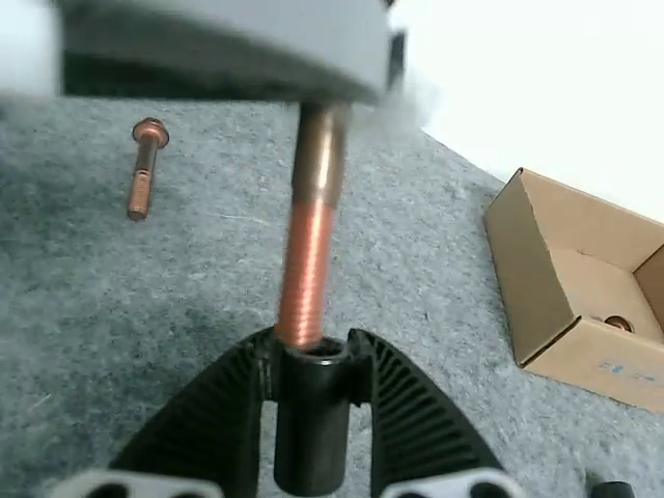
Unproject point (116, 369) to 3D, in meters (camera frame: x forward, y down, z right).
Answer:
(0.191, 0.049, -0.093)

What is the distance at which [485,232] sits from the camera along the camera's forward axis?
0.38m

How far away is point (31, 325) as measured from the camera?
0.624 ft

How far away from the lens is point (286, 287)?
115mm

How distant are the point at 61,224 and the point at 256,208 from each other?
0.345ft

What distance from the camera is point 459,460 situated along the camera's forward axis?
0.268ft

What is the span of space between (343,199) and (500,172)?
0.20m

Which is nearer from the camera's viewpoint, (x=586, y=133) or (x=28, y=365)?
(x=28, y=365)

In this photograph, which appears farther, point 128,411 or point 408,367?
point 128,411

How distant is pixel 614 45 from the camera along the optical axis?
365 mm

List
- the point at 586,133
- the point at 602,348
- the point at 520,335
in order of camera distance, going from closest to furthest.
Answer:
1. the point at 602,348
2. the point at 520,335
3. the point at 586,133

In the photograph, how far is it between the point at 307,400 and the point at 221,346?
4.66 inches

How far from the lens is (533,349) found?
27.6cm

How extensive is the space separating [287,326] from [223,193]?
0.633ft

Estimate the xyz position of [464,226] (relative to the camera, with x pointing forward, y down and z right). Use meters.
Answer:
(0.372, -0.018, 0.095)

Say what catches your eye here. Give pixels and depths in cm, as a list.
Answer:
- sleeve (312,416): 11.1 cm
- bolt (312,250): 11.1 cm

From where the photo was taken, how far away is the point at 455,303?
30.4cm

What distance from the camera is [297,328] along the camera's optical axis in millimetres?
113
